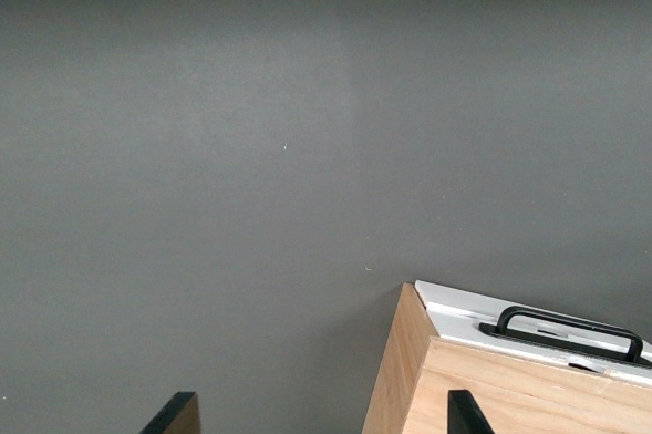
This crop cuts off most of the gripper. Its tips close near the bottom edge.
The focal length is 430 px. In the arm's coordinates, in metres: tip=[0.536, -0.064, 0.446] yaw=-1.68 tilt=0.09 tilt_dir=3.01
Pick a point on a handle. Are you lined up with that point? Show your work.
Handle: pixel (517, 310)
Spot straight below the gripper: (345, 243)
Gap right in the image ≈ 0.188 m
Gap up in the image ≈ -0.054 m
Image right, in the arm's axes = (cos(yaw), sin(yaw)) = (cos(-1.68), sin(-1.68)) = (-0.109, -0.994)
Image up, in the arm's axes = (-sin(yaw), cos(yaw)) = (0.994, -0.109)
Move = gap right · image right + gap up · image up = 0.188 · (-0.109, -0.994) + (-0.054) · (0.994, -0.109) = (-0.074, -0.181) m
Goal = tip + move = (0.536, -0.064) + (-0.074, -0.181) = (0.462, -0.245) m
Distance to move = √((-0.074)² + (-0.181)²) = 0.196 m
Lined up (within 0.02 m)? 0.196 ≥ 0.02, so no
